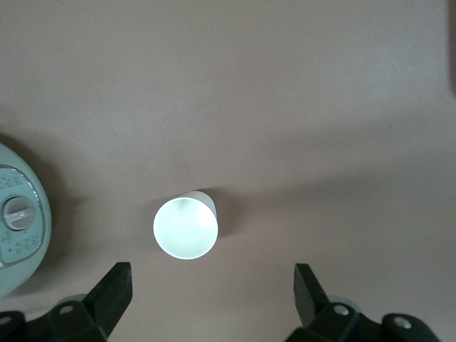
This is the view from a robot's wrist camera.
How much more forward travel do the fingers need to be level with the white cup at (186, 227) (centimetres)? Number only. 24.0
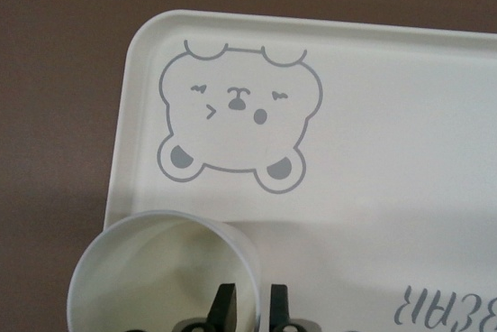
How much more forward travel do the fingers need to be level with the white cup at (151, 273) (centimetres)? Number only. 2.0
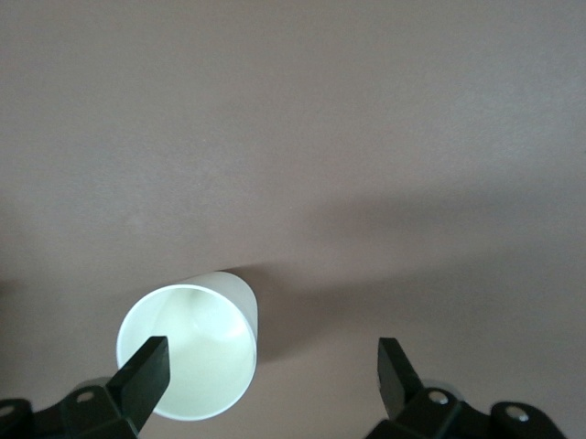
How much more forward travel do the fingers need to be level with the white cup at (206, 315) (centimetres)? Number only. 10.8
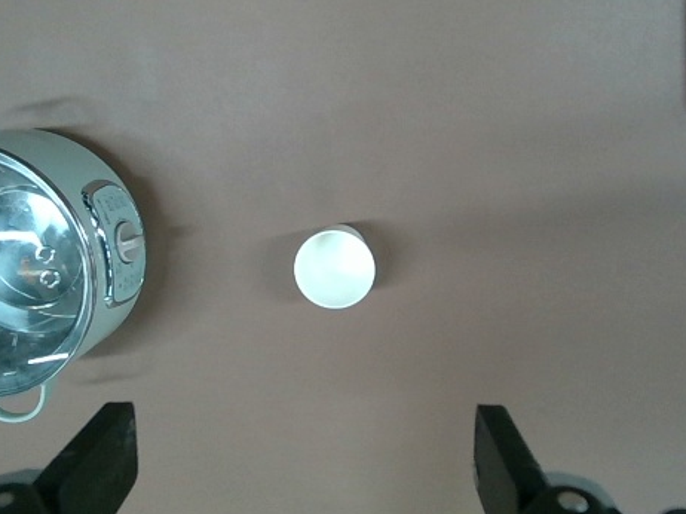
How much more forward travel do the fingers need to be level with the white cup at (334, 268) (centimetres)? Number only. 39.2
